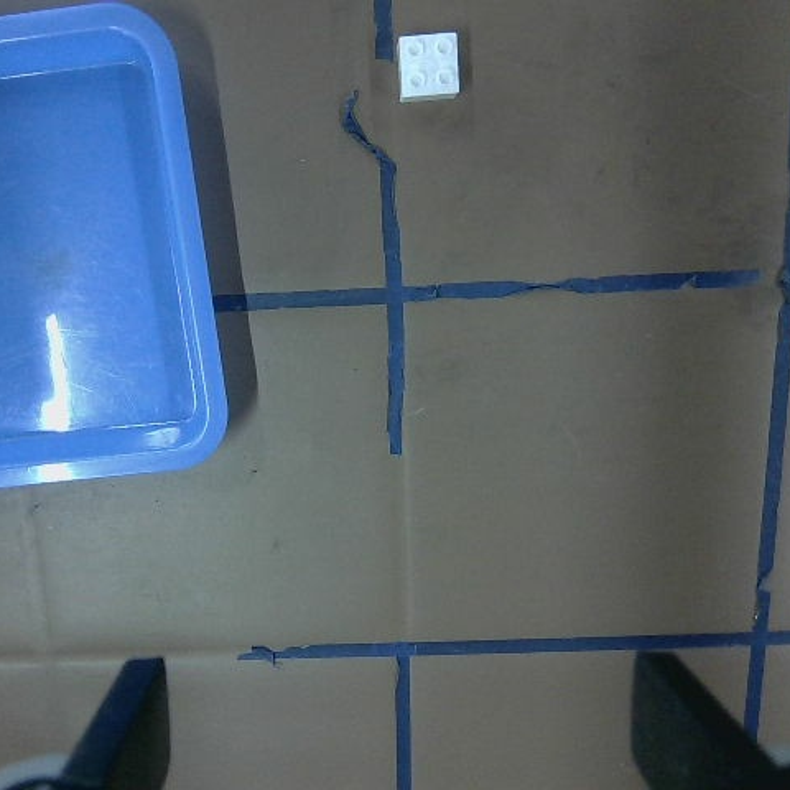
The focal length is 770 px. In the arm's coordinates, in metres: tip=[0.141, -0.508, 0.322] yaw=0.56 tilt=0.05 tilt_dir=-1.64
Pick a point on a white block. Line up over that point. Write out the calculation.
White block: at (428, 69)
Going straight down, the gripper lands at: (374, 408)
Error right in the picture ~ 0.032 m
Error up in the picture ~ 0.195 m
Picture right, in the arm's axes = (cos(yaw), sin(yaw)) = (cos(0.56), sin(0.56)) = (0.847, 0.531)
Picture up, in the arm's axes = (-sin(yaw), cos(yaw)) = (-0.531, 0.847)
Move = error right * picture right + error up * picture up = 0.032 * (0.847, 0.531) + 0.195 * (-0.531, 0.847) = (-0.076, 0.182) m
Target = tip + move = (0.141, -0.508) + (-0.076, 0.182) = (0.065, -0.326) m
Length of the move = sqrt((-0.076)**2 + 0.182**2) = 0.197 m
Lined up to begin with (within 0.02 m)? 0.197 >= 0.02, so no
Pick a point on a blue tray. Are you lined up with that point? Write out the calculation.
Blue tray: at (12, 320)
Going straight down, the gripper lands at: (374, 408)
Error right in the picture ~ -0.226 m
Error up in the picture ~ 0.061 m
Picture right, in the arm's axes = (cos(yaw), sin(yaw)) = (cos(0.56), sin(0.56)) = (0.847, 0.531)
Picture up, in the arm's axes = (-sin(yaw), cos(yaw)) = (-0.531, 0.847)
Move = error right * picture right + error up * picture up = -0.226 * (0.847, 0.531) + 0.061 * (-0.531, 0.847) = (-0.224, -0.068) m
Target = tip + move = (0.141, -0.508) + (-0.224, -0.068) = (-0.083, -0.576) m
Length of the move = sqrt((-0.224)**2 + (-0.068)**2) = 0.234 m
Lined up (within 0.02 m)? 0.234 >= 0.02, so no
